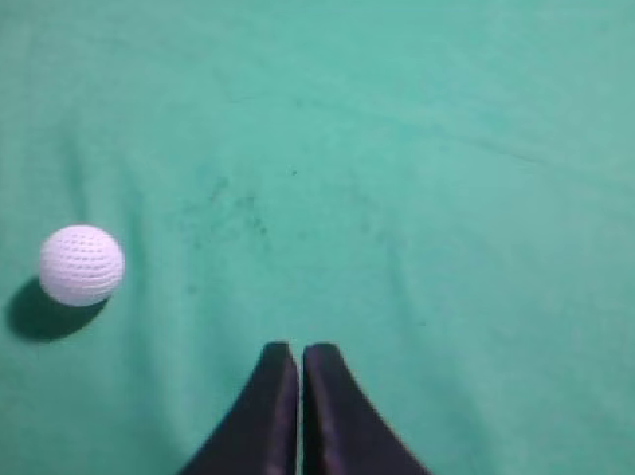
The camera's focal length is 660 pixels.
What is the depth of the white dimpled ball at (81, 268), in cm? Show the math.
Physical span ≈ 3.7 cm
Edges: (81, 226), (81, 305)
Span in the image = 305 - 226 = 79 px
Depth = focal length * physical span / span in the image = 660 * 3.7 / 79 = 30.9 cm
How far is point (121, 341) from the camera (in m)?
0.32
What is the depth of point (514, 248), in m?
0.35
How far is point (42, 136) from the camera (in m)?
0.39
